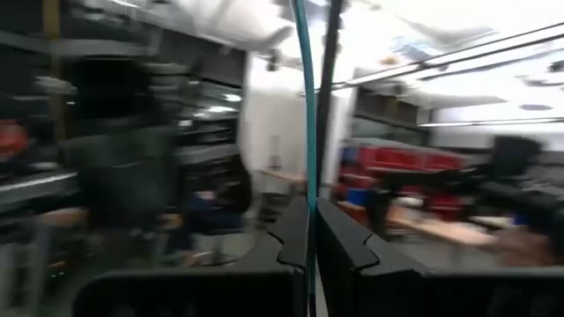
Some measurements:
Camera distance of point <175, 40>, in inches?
Estimated at 177.3 in.
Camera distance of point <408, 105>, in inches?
Estimated at 198.7 in.
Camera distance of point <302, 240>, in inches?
Estimated at 2.8 in.
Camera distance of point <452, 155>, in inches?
Estimated at 184.5 in.
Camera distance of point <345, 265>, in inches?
Estimated at 2.6 in.
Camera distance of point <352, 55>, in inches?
Estimated at 153.0 in.
